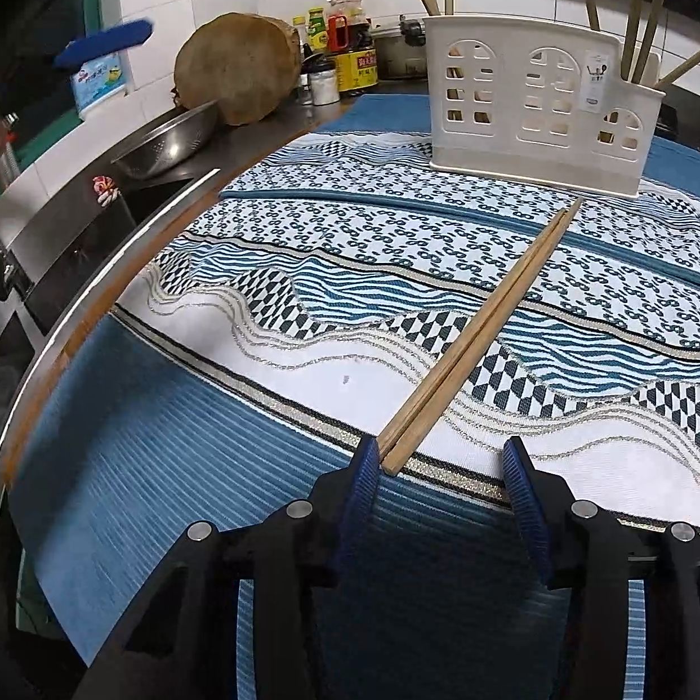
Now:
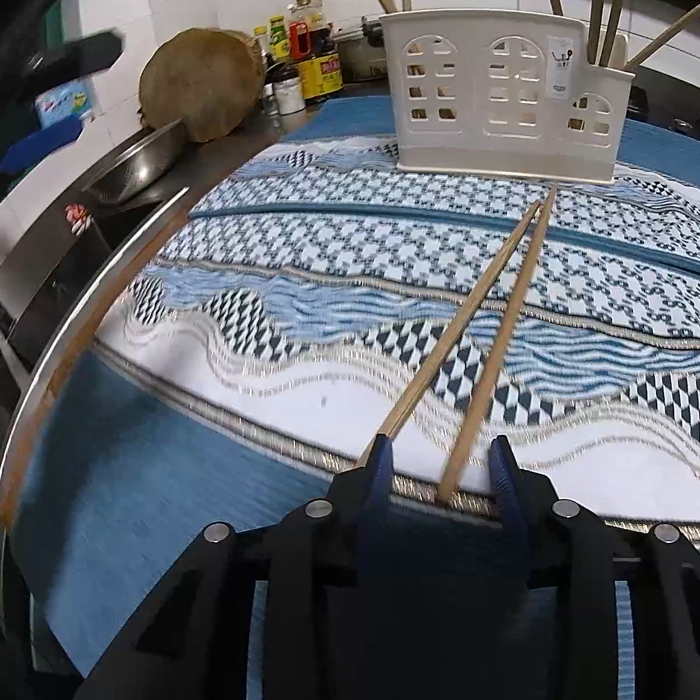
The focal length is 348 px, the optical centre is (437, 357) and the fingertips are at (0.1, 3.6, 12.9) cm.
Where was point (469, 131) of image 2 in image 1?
[503, 136]
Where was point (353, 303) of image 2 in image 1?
[381, 290]
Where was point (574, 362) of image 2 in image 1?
[588, 362]
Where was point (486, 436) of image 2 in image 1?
[500, 425]
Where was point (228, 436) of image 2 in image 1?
[248, 406]
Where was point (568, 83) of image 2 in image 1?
[601, 97]
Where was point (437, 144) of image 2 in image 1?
[470, 146]
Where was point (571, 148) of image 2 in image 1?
[599, 161]
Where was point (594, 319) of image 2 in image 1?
[610, 324]
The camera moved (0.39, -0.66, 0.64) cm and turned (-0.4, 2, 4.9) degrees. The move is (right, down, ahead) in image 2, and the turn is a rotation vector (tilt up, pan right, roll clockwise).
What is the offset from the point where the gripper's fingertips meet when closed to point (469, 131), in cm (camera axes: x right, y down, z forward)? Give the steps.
In image 1: (503, 136)
Lens distortion: too large to triangulate
Depth ≈ 22.8 cm
Right of the camera ≈ 2.5 cm
Down from the camera ≈ -17.6 cm
Offset = (right, down, depth) - fingertips = (2.5, -17.6, 22.8) - (0.1, 3.6, 12.9) = (2.4, -21.2, 9.9) cm
Between the fingers? no
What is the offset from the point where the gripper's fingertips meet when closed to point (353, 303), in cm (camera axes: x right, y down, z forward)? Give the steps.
In image 1: (381, 290)
Lens distortion: small
With the camera's turn undone = (381, 290) rotated by (0.4, -2, -4.9) degrees = (363, 293)
Shift in x = 363 - 353 = 10 px
Pixels from centre = 363 - 437 = -74 px
Depth = (focal length × move right - pixels from centre × move ahead) / shift = (348 × 0.39 - (-74) × 0.64) / 10 = (135.72 - (-47.36)) / 10 = 183.08 / 10 = 18.3 cm
Right of the camera = (x - centre x) × depth / focal length = (353 - 437) × 18.3 / 348 = -4.4 cm
Down from the camera = (y - centre y) × depth / focal length = (303 - 357) × 18.3 / 348 = -2.8 cm
Offset = (right, down, depth) - fingertips = (-4.4, -2.8, 18.3) - (0.1, 3.6, 12.9) = (-4.5, -6.4, 5.4) cm
Between the fingers? no
